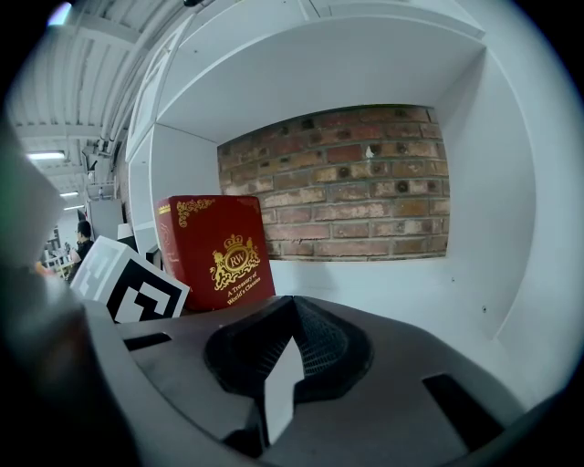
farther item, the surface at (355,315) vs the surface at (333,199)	the surface at (333,199)
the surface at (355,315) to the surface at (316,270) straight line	33.8 centimetres
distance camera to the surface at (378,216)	37.4 centimetres
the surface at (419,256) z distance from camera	34.9 centimetres
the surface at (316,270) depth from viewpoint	40.2 centimetres
